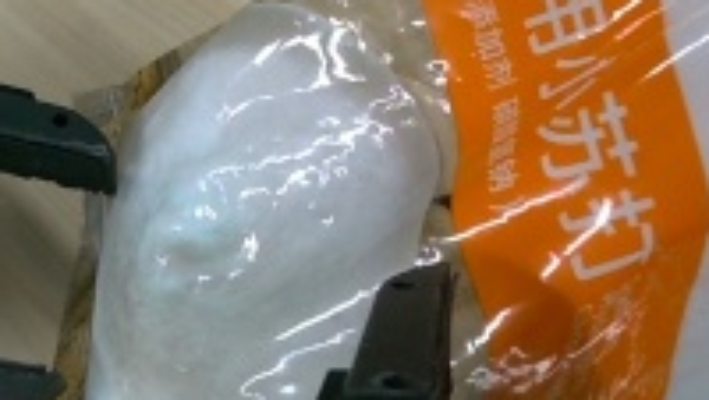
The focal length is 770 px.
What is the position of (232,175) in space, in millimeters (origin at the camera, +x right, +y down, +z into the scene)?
(-18, -4, 124)

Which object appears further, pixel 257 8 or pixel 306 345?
pixel 257 8

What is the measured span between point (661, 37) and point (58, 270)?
0.161 m

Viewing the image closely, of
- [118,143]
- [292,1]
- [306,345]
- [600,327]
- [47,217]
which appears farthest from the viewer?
[47,217]

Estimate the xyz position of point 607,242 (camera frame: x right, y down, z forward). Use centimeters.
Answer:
(3.1, 0.5, 9.0)

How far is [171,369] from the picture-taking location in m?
0.123

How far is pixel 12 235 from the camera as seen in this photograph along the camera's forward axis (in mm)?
217

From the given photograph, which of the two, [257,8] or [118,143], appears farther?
[118,143]

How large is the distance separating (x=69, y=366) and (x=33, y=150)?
0.044 metres

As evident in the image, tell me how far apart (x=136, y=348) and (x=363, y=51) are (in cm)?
6.0

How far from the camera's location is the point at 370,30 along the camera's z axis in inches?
4.70

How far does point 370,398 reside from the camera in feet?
0.231

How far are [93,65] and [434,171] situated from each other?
0.145 metres

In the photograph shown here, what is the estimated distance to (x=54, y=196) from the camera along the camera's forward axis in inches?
8.44

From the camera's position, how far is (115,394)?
0.133 m

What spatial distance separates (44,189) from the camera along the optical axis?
21.7 cm

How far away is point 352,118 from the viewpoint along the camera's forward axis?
4.56 inches

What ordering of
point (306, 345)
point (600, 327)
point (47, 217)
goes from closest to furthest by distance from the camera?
point (600, 327) < point (306, 345) < point (47, 217)

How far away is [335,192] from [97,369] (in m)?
0.063

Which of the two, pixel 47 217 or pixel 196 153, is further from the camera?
pixel 47 217

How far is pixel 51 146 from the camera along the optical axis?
15.7 cm

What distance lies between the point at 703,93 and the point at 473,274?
1.42 inches

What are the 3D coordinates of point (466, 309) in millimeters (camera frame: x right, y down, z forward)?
(14, 14, 94)
